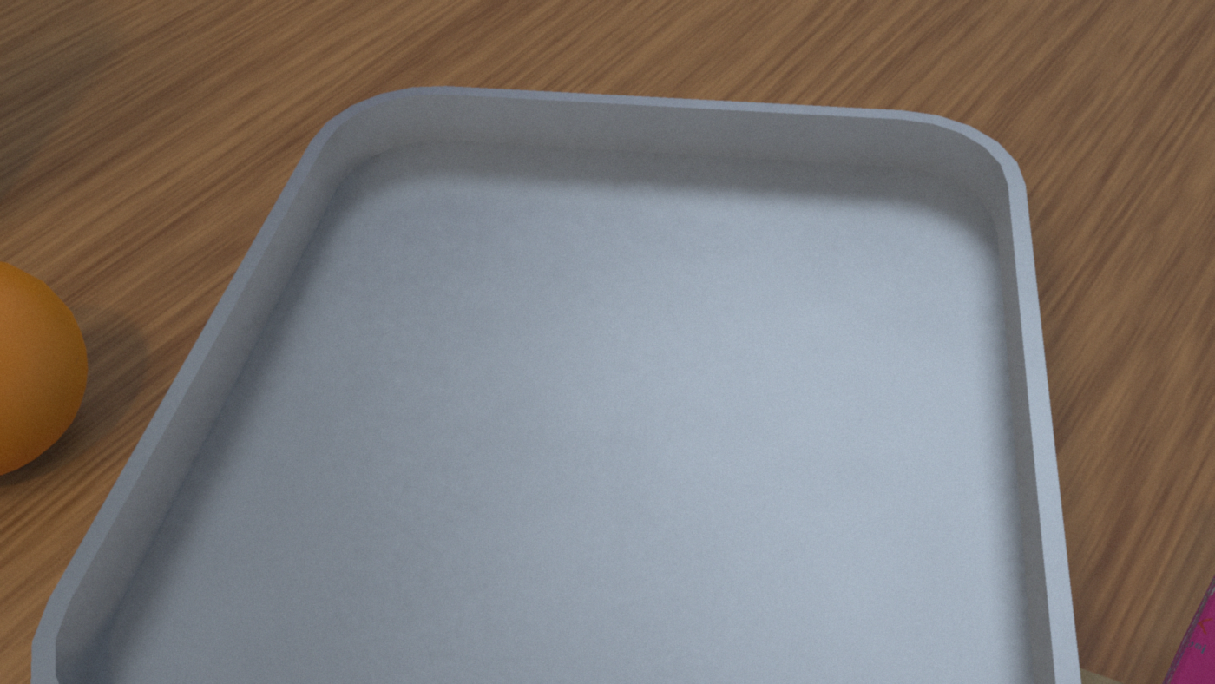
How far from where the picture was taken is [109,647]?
296mm

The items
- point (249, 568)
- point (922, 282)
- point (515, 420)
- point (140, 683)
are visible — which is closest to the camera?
point (140, 683)

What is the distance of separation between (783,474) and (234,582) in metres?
0.141

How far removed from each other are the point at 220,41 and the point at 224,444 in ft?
0.740

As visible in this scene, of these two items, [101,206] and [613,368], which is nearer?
[613,368]

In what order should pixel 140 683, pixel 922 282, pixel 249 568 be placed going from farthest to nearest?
pixel 922 282 → pixel 249 568 → pixel 140 683

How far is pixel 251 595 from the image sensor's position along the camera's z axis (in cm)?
30.5

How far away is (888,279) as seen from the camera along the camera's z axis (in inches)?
14.80

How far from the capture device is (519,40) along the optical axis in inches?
19.35

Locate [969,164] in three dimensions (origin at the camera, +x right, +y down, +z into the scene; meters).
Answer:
(0.116, -0.057, 0.398)

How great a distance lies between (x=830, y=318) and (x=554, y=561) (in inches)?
4.50

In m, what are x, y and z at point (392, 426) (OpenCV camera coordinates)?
(-0.059, 0.023, 0.343)

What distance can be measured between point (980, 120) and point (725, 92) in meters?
0.091

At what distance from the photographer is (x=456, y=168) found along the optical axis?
42.7 cm

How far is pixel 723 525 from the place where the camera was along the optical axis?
31.3 centimetres

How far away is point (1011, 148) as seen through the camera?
425mm

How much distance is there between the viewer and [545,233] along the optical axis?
1.309 feet

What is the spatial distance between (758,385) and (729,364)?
1.2cm

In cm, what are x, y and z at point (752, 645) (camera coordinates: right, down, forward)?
(3.4, 7.0, 28.8)

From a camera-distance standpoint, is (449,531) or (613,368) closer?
(449,531)

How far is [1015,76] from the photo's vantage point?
456mm

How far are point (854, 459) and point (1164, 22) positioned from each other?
26.2cm

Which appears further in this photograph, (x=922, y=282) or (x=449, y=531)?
(x=922, y=282)
